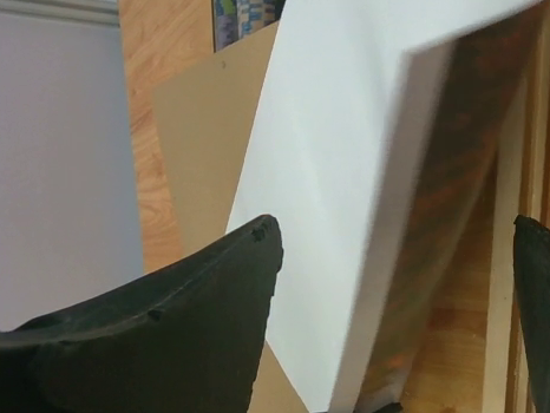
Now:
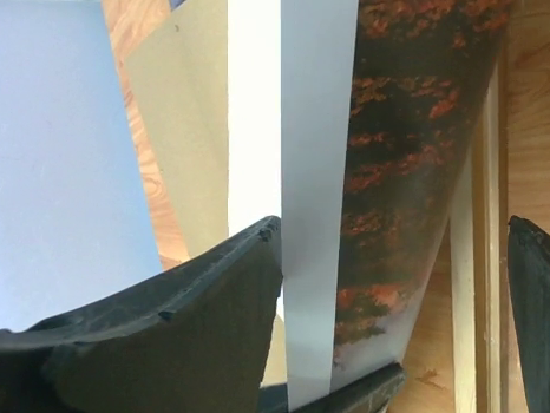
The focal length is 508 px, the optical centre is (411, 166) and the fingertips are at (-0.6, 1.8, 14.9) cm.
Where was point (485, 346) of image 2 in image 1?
[514, 381]
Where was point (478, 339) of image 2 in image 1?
[509, 374]
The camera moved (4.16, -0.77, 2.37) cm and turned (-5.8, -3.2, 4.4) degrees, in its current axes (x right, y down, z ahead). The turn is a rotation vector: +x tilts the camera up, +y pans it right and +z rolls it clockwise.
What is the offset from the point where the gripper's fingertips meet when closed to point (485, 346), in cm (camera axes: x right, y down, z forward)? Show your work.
In image 1: (514, 381)
Lens distortion: small
Without the rotation = (514, 381) rotated by (5.8, 3.2, -4.4) degrees = (554, 316)
Disparity in x = 554 - 485 = 69 px
Pixels from centre = 554 - 411 = 143 px
Depth = (focal length * move right - pixels from centre * move ahead) / disparity = (508 * 4.16 - 143 * 2.37) / 69 = (2113.28 - 338.91) / 69 = 1774.37 / 69 = 25.7 cm
Right of the camera = (x - centre x) * depth / focal length = (485 - 411) * 25.7 / 508 = 3.7 cm
Down from the camera = (y - centre y) * depth / focal length = (346 - 166) * 25.7 / 508 = 9.1 cm
Offset = (right, down, depth) - fingertips = (3.7, 9.1, 25.7) - (-0.6, 1.8, 14.9) = (4.3, 7.3, 10.8) cm
Between the fingers? no
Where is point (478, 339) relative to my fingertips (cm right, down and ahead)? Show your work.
In image 1: (509, 374)
Lens distortion: small
Without the rotation = (509, 374) rotated by (5.8, 3.2, -4.4) degrees = (548, 310)
Disparity in x = 548 - 478 = 70 px
Pixels from centre = 548 - 411 = 137 px
Depth = (focal length * move right - pixels from centre * move ahead) / disparity = (508 * 4.16 - 137 * 2.37) / 70 = (2113.28 - 324.69) / 70 = 1788.59 / 70 = 25.6 cm
Right of the camera = (x - centre x) * depth / focal length = (478 - 411) * 25.6 / 508 = 3.4 cm
Down from the camera = (y - centre y) * depth / focal length = (339 - 166) * 25.6 / 508 = 8.7 cm
Offset = (right, down, depth) - fingertips = (3.4, 8.7, 25.6) - (-0.6, 1.8, 14.9) = (4.0, 6.9, 10.7) cm
Between the fingers? no
